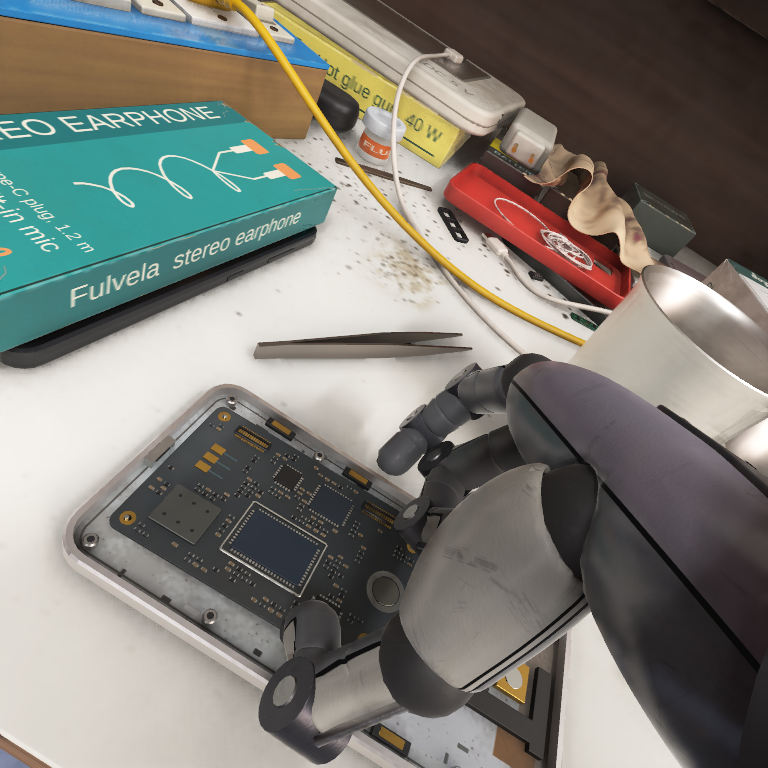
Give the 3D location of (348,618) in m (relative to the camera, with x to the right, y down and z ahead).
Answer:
(-0.010, 0.066, 0.141)

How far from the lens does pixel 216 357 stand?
192 millimetres

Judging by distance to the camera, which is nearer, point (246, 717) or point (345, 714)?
point (345, 714)

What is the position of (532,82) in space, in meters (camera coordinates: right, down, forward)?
(0.171, -0.347, 0.582)

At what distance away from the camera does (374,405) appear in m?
0.211

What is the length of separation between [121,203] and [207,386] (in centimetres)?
7.1

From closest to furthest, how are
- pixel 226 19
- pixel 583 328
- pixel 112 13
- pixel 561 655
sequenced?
pixel 561 655
pixel 112 13
pixel 226 19
pixel 583 328

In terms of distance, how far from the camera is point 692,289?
0.196 meters

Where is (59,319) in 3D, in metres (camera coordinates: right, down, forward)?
(-0.101, -0.020, 0.157)

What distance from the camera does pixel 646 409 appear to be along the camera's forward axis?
8.6 cm

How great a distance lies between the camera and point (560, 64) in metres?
0.563

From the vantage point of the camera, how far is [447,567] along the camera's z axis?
81mm

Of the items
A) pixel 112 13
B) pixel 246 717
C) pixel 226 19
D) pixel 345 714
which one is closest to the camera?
pixel 345 714

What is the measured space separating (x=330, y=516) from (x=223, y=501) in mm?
33

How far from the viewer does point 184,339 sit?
0.625 feet

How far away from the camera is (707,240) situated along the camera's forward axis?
60.7 cm

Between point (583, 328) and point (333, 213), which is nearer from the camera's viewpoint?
point (333, 213)

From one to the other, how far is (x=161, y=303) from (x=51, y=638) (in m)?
0.115

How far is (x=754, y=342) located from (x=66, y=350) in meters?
0.242

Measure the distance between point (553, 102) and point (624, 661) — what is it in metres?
0.656

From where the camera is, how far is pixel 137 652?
0.122 meters

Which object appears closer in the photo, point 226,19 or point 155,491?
point 155,491

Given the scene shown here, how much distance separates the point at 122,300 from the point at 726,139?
2.094 ft
